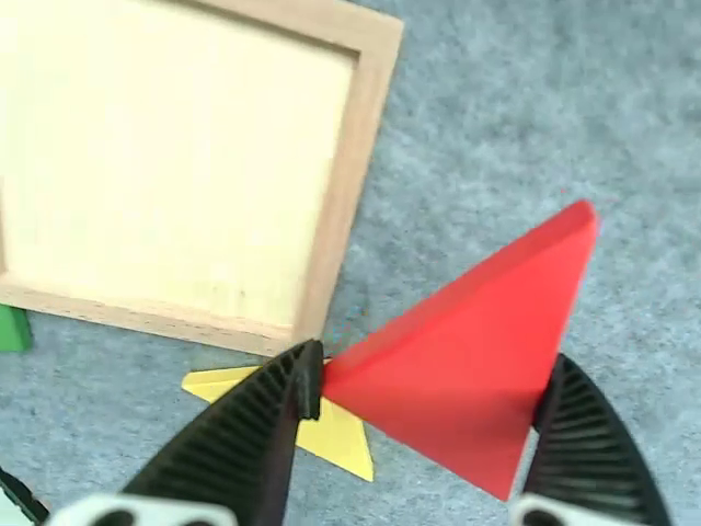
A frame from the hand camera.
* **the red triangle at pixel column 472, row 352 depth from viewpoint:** 10.5 centimeters
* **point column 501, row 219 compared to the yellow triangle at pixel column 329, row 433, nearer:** point column 501, row 219
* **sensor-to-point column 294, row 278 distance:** 17.7 centimeters
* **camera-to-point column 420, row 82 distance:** 14.7 centimeters
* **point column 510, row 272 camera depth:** 9.4 centimeters
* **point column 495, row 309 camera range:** 9.9 centimeters
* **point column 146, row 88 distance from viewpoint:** 14.8 centimeters
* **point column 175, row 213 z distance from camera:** 16.8 centimeters
